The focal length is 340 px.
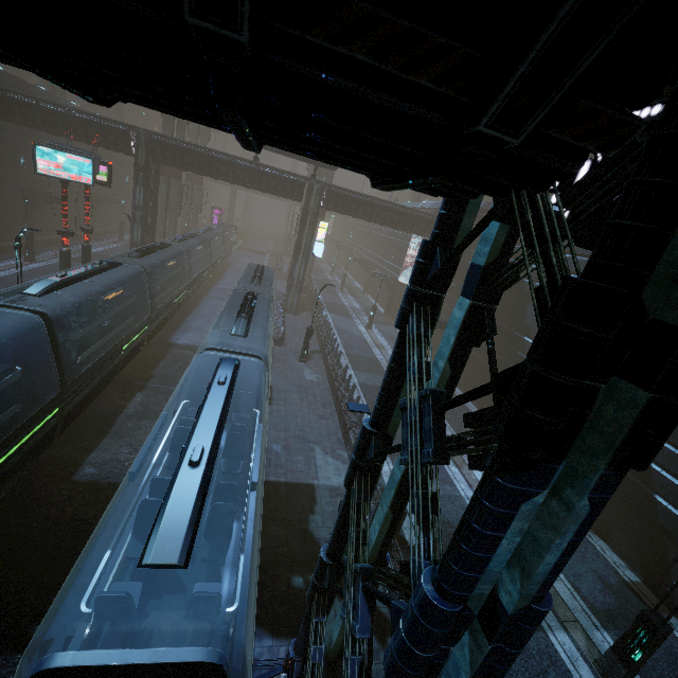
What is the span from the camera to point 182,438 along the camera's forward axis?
796 cm

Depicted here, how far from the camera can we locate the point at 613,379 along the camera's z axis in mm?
2762

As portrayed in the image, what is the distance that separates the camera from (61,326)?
12.2 m

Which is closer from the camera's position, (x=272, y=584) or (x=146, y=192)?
(x=272, y=584)

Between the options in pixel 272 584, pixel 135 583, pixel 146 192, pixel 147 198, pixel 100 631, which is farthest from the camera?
pixel 147 198

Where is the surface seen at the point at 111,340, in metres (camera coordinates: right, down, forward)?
(-10.68, 0.07, 15.93)

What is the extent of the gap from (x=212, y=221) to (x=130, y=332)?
173 ft

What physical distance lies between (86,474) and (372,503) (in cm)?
1041

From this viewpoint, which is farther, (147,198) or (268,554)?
(147,198)

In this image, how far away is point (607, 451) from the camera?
8.83ft

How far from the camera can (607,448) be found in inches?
106

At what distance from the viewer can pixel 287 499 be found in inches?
480

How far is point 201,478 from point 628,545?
17057mm

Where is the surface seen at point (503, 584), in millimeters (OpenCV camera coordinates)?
(1661, 2473, 3418)

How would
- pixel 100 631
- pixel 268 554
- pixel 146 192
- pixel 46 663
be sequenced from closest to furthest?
1. pixel 46 663
2. pixel 100 631
3. pixel 268 554
4. pixel 146 192

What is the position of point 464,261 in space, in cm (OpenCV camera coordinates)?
(1051, -652, 2838)

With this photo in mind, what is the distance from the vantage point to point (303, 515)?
11.7 metres

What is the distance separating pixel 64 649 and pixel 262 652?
4.61 m

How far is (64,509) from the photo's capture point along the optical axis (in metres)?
10.9

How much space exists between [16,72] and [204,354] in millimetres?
77186

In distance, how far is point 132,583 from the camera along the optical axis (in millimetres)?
5312

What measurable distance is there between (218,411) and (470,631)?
5.63 metres

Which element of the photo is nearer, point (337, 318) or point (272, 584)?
point (272, 584)
